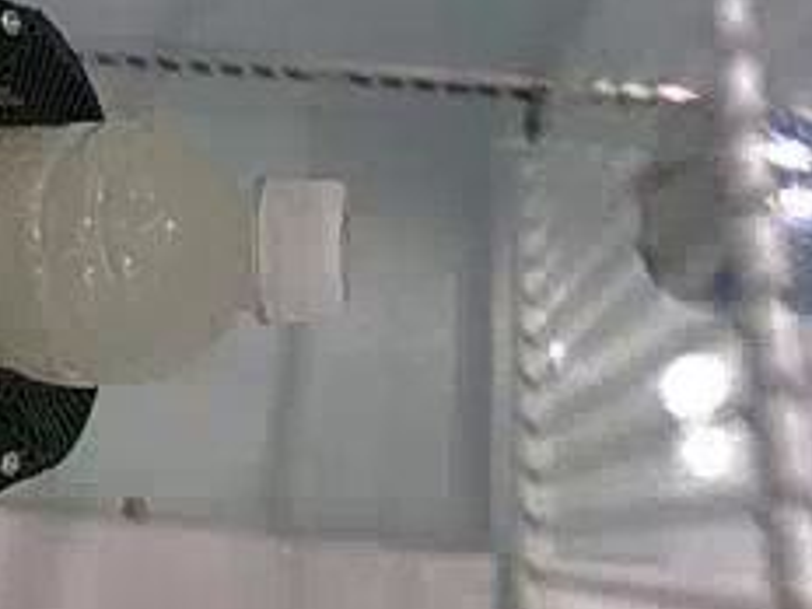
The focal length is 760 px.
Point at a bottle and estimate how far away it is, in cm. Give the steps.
Position in the image: (64, 253)
Endpoints: (77, 127), (77, 383)
Size in the image = 383 - 127 = 256 px
Real size ~ 4.8 cm
Depth = focal length * real size / size in the image = 760 * 4.8 / 256 = 14.2 cm
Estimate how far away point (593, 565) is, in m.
0.291
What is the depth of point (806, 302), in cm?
17.2
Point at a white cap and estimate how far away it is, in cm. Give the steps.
Position in the image: (302, 204)
Endpoints: (301, 180), (301, 320)
Size in the image = 320 - 180 = 140 px
Real size ~ 2.9 cm
Depth = focal length * real size / size in the image = 760 * 2.9 / 140 = 15.7 cm
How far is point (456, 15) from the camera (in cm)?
29.5
